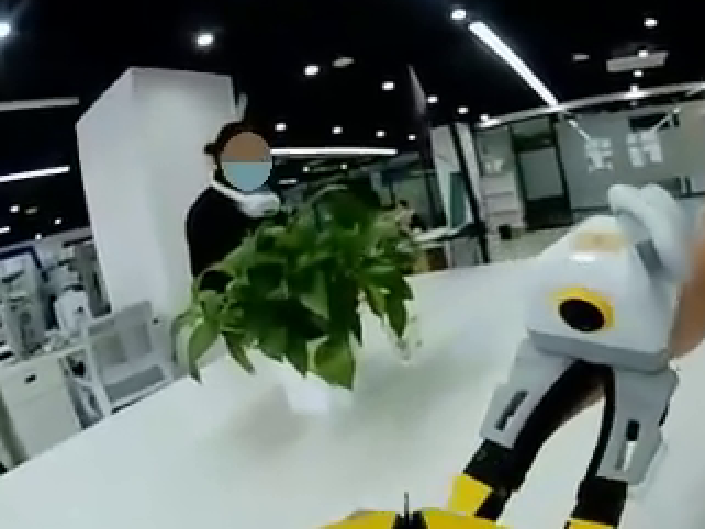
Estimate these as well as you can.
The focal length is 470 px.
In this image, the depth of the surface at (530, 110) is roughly 532.4 centimeters.
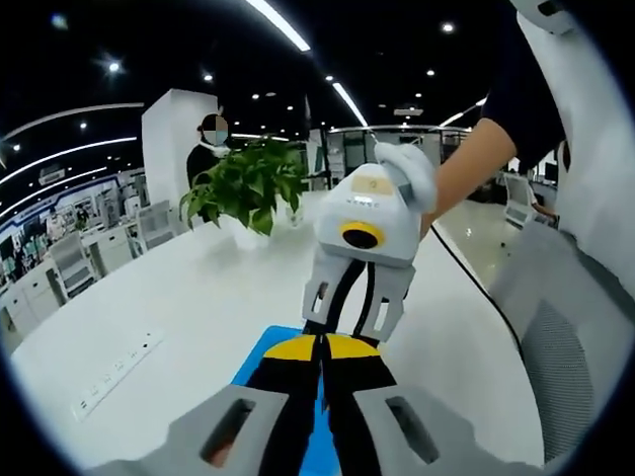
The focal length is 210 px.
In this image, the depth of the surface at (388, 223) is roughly 11.9 centimeters.
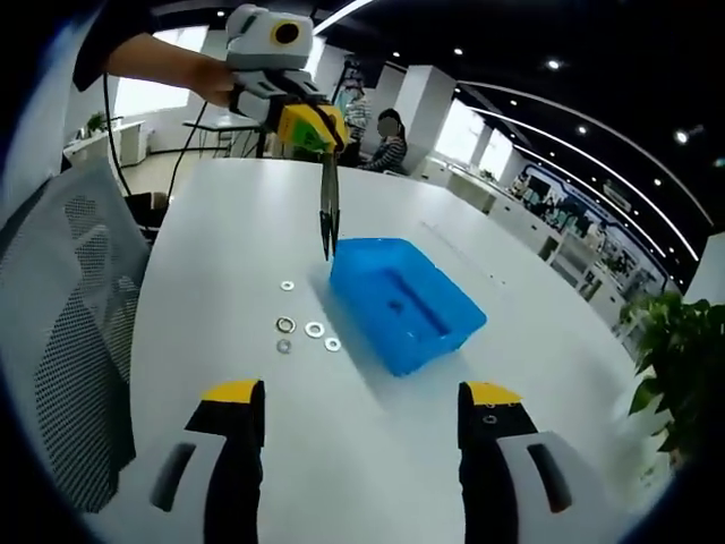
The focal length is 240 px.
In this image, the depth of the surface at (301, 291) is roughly 26.9 centimeters.
